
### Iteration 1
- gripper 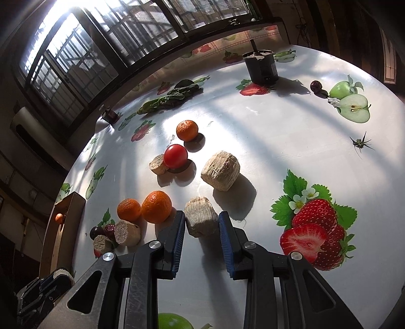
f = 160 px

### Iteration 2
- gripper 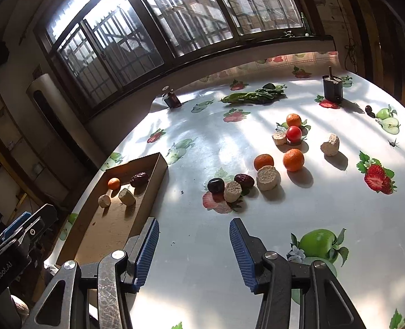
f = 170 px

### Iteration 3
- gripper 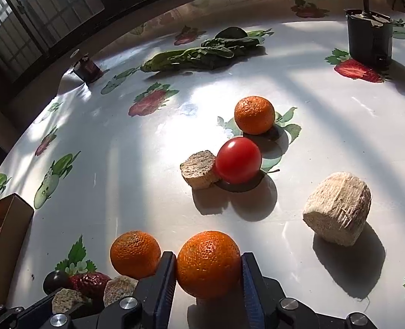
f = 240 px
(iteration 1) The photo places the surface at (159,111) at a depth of 0.367m.
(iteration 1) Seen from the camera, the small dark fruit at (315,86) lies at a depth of 0.159m.
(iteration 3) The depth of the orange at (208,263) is 0.100m.
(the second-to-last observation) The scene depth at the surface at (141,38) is 1.198m.
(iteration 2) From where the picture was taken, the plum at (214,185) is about 0.261m away.
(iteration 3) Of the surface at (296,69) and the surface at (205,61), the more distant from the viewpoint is the surface at (205,61).
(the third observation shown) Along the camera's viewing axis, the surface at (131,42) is 0.551m out.
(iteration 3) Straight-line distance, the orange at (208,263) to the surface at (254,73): 0.229m.
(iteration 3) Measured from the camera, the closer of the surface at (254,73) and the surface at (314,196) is the surface at (314,196).
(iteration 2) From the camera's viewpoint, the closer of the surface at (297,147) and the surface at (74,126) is the surface at (297,147).
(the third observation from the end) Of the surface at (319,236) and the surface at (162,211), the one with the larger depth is the surface at (162,211).
